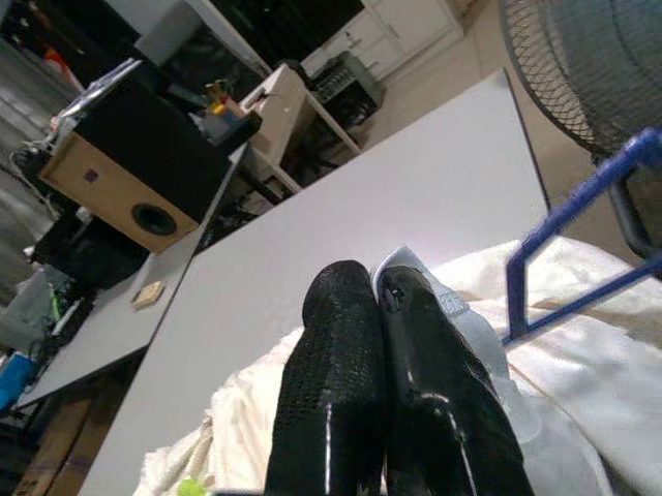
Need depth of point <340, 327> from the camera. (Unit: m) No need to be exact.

I'd estimate 0.07 metres.

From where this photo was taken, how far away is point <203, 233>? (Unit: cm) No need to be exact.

97 centimetres from the camera.

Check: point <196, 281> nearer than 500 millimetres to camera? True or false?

False.

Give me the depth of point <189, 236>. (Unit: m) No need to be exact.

Roughly 1.01 metres from the viewpoint.

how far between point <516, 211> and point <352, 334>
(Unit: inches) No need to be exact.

Around 14 inches, point to point.

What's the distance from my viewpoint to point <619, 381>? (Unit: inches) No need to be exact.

The camera is 9 inches from point <619, 381>.

